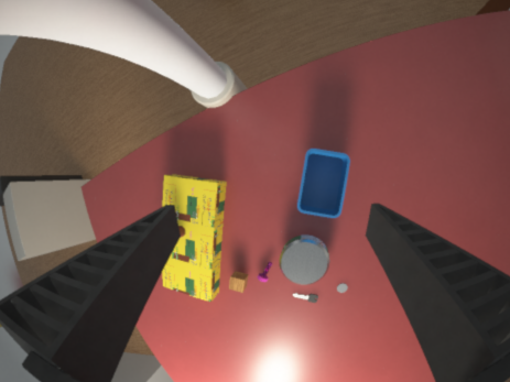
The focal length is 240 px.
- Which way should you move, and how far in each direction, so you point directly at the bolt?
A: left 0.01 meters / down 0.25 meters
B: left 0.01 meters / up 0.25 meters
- A
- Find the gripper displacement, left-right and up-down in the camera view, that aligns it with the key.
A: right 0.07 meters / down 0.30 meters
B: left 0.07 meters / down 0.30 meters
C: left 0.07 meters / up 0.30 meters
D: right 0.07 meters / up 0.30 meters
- A
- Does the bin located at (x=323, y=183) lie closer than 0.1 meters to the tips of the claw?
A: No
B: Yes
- A
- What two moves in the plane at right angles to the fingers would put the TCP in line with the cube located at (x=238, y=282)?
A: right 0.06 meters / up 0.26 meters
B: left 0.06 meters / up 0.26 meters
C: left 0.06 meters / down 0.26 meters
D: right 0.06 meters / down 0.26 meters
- C
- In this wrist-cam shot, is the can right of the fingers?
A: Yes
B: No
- A
